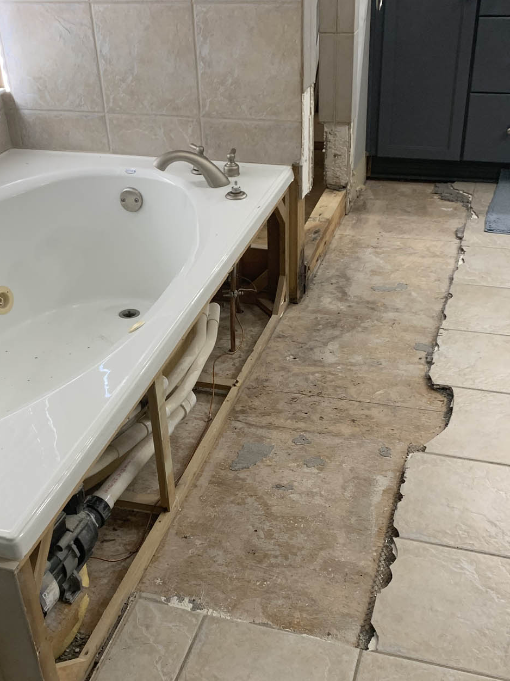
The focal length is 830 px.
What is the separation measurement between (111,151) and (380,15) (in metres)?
1.39

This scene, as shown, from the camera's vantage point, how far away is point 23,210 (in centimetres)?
252

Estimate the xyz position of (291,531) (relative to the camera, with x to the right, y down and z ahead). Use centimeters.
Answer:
(8, 44, 188)

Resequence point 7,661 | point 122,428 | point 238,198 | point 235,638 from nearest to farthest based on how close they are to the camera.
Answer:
point 7,661 → point 235,638 → point 122,428 → point 238,198

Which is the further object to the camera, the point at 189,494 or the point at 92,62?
the point at 92,62

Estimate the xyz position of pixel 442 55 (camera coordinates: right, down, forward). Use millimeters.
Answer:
(756, -1144, 3500)

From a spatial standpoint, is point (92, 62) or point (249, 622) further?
point (92, 62)

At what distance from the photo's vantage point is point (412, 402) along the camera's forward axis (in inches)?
90.9

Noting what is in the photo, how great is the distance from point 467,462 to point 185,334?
2.56 ft

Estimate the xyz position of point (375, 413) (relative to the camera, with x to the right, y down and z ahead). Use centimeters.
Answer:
(33, 20, 227)

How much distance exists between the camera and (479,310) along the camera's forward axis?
2741 mm

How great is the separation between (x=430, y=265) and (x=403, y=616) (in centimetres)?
166

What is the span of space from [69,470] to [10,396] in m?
0.91

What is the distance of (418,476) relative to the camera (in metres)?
2.02

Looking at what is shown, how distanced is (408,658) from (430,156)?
2.61m

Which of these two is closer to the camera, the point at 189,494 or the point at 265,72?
the point at 189,494

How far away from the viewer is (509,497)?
76.4 inches

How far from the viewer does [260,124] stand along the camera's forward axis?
263cm

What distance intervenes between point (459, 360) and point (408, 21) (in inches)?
65.5

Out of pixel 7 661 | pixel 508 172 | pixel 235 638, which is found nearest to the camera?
pixel 7 661

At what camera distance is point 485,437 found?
214 cm

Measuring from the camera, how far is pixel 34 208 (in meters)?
2.55

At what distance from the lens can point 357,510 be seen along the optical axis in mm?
1929
